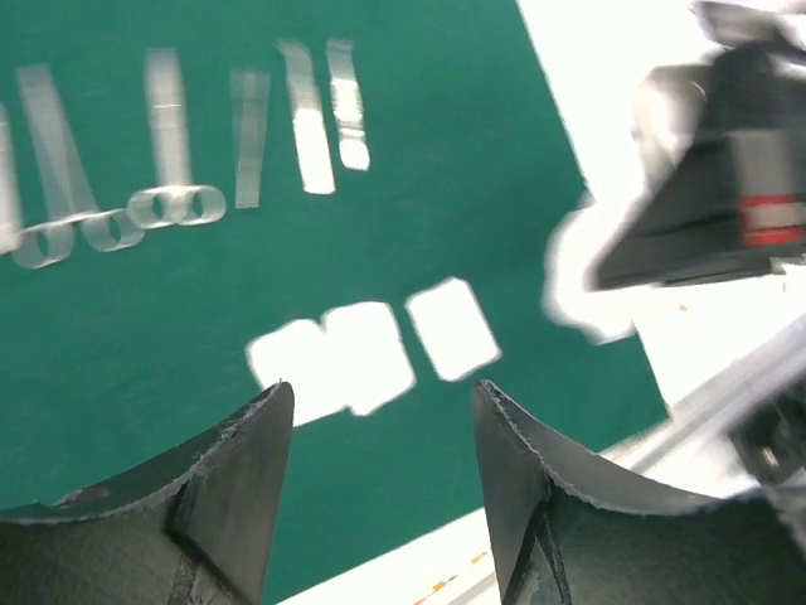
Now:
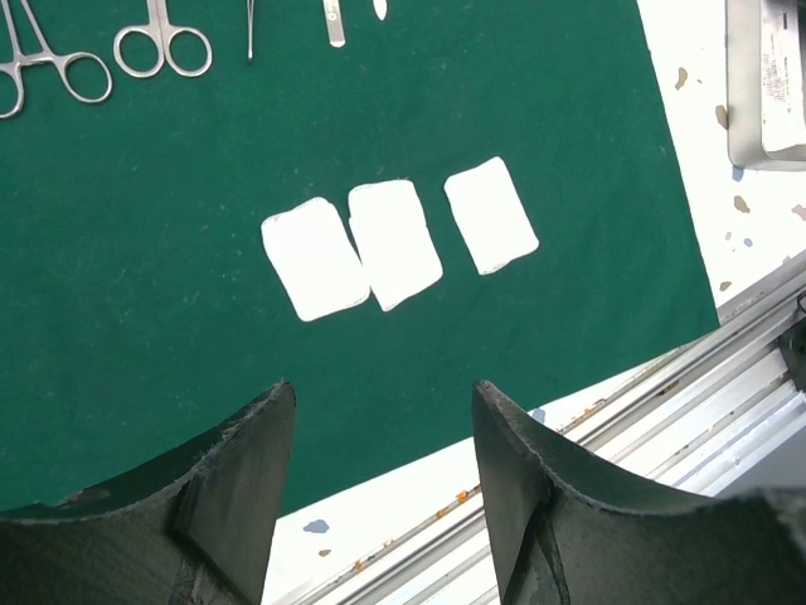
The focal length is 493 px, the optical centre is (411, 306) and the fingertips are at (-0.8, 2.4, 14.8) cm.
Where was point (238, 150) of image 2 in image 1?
[236, 282]
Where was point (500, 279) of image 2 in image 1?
[465, 386]
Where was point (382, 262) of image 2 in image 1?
[356, 373]
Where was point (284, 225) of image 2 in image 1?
[271, 342]
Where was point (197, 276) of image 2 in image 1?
[197, 390]
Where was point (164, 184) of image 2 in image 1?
[174, 312]
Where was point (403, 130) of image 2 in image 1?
[376, 259]
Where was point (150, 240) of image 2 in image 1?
[159, 359]
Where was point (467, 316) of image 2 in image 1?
[436, 419]
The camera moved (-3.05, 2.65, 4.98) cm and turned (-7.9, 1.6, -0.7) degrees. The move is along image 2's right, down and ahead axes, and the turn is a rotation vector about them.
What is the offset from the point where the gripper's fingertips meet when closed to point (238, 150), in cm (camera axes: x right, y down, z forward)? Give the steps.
Same point in image 1: (236, 282)
Lens distortion: small
Corrected for the turn = (236, 282) rotated by (7.9, -1.6, 0.7) degrees = (218, 210)
Shift in y = 210 − 150 = 60 px
Pixels from centre = 210 − 306 = -96 px
Depth = (focal length × move down − pixels from centre × move ahead) ÷ shift = (493 × 2.65 − (-96) × 4.98) ÷ 60 = (1306.45 − (-478.08)) ÷ 60 = 1784.53 ÷ 60 = 29.7 cm
Right of the camera = (x − centre x) × depth ÷ focal length = (238 − 411) × 29.7 ÷ 493 = -10.4 cm
Down from the camera = (y − centre y) × depth ÷ focal length = (150 − 306) × 29.7 ÷ 493 = -9.4 cm
Offset = (right, down, depth) − fingertips = (-10.4, -9.4, 29.7) − (-0.8, 2.4, 14.8) = (-9.6, -11.8, 14.9) cm
If I closed now, would that point be between the fingertips? no
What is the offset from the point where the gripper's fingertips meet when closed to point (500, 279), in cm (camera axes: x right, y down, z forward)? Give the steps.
Same point in image 1: (465, 386)
Lens distortion: small
Corrected for the turn = (465, 386) rotated by (7.9, -1.6, 0.7) degrees = (450, 318)
Shift in x = 450 − 500 = -50 px
Pixels from centre = 450 − 411 = 39 px
Depth = (focal length × move right − pixels from centre × move ahead) ÷ shift = (493 × (-3.05) − 39 × 4.98) ÷ (-50) = (-1503.65 − 194.22) ÷ (-50) = -1697.87 ÷ (-50) = 34.0 cm
Right of the camera = (x − centre x) × depth ÷ focal length = (500 − 411) × 34.0 ÷ 493 = 6.1 cm
Down from the camera = (y − centre y) × depth ÷ focal length = (279 − 306) × 34.0 ÷ 493 = -1.9 cm
Offset = (right, down, depth) − fingertips = (6.1, -1.9, 34.0) − (-0.8, 2.4, 14.8) = (6.9, -4.3, 19.2) cm
If I closed now, would that point be between the fingertips? no
